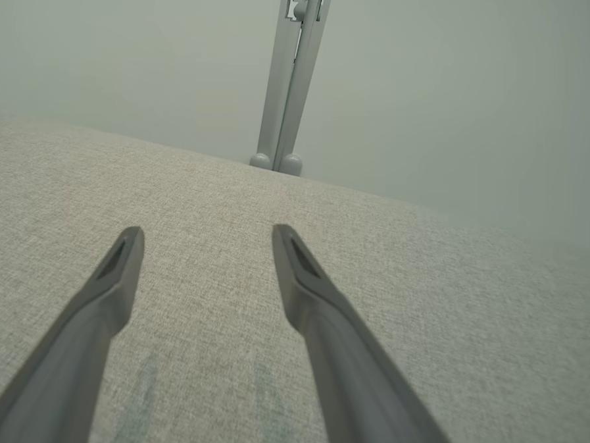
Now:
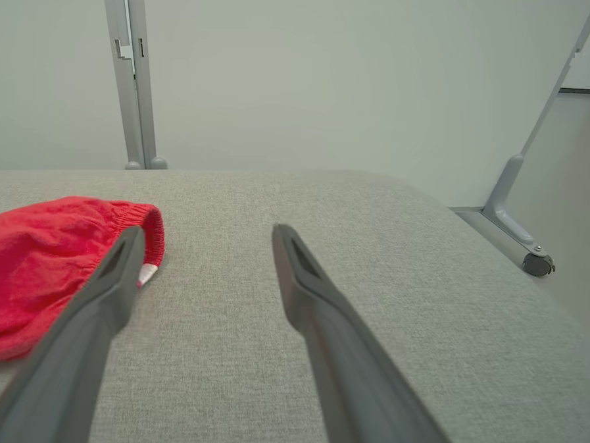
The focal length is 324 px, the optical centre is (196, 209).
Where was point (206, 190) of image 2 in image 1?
[422, 251]
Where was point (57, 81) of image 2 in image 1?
[200, 37]
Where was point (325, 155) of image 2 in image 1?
[539, 208]
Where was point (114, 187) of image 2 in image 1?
[259, 201]
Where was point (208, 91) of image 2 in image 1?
[395, 83]
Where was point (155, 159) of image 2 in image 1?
[289, 157]
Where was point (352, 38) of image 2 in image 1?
out of view
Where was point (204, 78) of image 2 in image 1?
[395, 63]
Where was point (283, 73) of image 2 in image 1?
[520, 77]
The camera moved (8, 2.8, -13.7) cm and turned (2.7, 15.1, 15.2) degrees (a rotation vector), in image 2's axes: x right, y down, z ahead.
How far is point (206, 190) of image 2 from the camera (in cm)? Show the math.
In image 1: (422, 251)
Lens distortion: small
With the camera's turn undone = (422, 251) rotated by (-2.7, -15.1, -15.2) degrees = (318, 217)
Parallax in x = 318 - 206 = 112 px
Pixels from centre = 318 - 196 = 122 px
Depth = (focal length × move right - pixels from centre × move ahead) / parallax = (324 × 8 - 122 × (-13.7)) / 112 = (2592 - (-1671.4)) / 112 = 4263.4 / 112 = 38.1 cm
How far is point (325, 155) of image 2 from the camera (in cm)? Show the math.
In image 1: (539, 208)
Lens distortion: too large to triangulate
Depth by eye ≈ 76.1 cm
